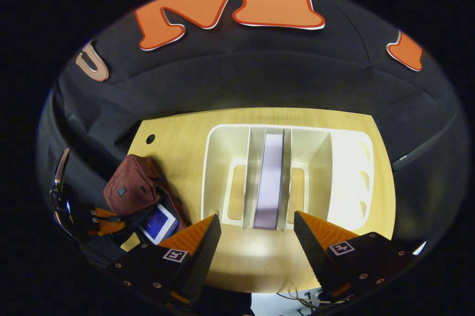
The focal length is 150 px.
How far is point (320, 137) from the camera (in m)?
0.281
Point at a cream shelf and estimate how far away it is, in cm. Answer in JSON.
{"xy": [348, 170], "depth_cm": 23.2}
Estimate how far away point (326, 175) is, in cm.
26.9
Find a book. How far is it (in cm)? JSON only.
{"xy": [270, 180], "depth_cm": 18.1}
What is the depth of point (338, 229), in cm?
8.9
